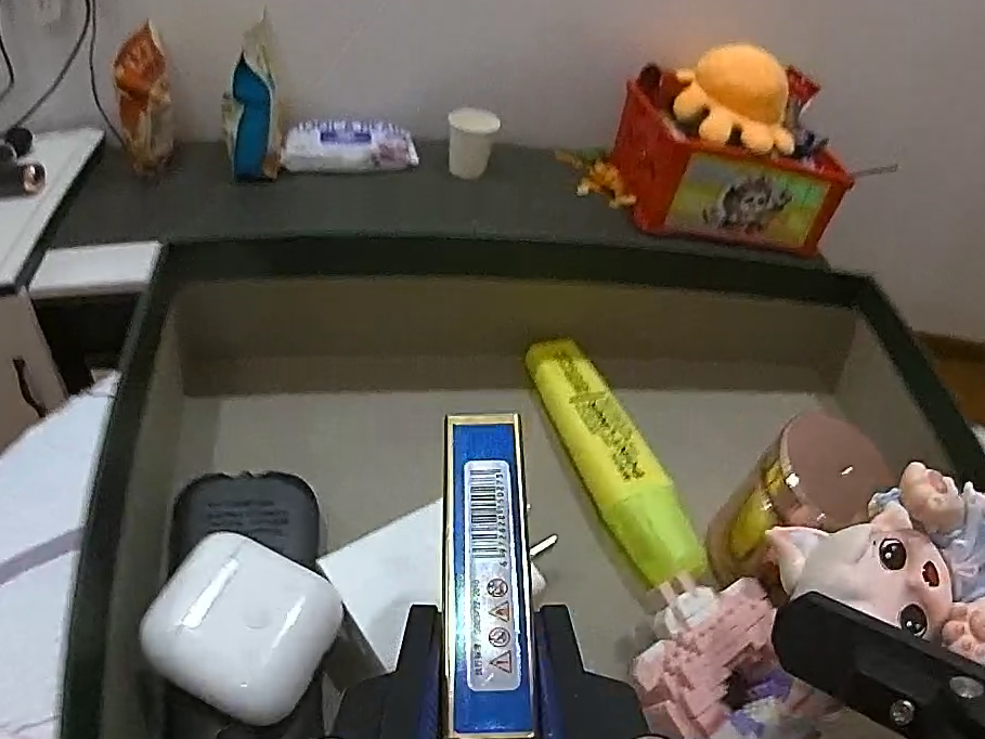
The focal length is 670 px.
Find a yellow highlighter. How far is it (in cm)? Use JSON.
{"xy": [632, 491], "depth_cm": 20.7}
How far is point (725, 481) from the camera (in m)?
0.236
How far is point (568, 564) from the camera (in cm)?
20.6
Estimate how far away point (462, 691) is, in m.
0.102
